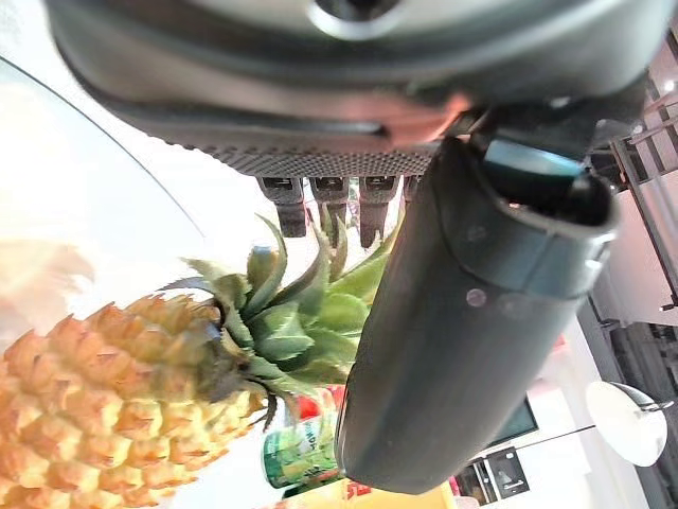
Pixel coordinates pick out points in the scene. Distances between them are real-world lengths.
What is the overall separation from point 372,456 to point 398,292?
4.9 cm

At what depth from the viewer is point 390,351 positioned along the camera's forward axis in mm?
70

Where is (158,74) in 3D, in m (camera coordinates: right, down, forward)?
(-0.027, -0.027, 0.045)

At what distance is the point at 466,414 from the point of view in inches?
2.69

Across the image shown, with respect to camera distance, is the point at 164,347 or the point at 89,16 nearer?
the point at 89,16

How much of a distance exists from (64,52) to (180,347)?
0.11 m

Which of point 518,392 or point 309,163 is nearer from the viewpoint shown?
point 518,392

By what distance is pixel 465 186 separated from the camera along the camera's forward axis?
0.05 metres

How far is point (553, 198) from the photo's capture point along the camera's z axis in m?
0.06

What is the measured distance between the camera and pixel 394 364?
69mm

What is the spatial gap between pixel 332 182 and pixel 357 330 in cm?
6.4

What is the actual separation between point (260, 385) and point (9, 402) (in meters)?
0.09

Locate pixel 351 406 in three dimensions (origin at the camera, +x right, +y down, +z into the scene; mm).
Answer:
(-1, 38, 88)

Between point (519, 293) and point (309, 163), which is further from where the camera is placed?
point (309, 163)

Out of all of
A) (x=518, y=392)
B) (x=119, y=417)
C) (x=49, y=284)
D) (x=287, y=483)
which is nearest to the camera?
(x=518, y=392)

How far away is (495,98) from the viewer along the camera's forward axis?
48mm

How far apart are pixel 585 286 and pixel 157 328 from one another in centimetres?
14.1

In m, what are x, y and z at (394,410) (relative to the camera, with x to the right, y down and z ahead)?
(0.009, 0.033, 0.073)

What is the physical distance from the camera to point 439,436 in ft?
0.24

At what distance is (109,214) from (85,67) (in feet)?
0.98

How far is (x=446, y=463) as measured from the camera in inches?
3.17

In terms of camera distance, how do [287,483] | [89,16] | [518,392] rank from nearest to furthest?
[89,16]
[518,392]
[287,483]

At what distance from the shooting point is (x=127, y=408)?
119mm
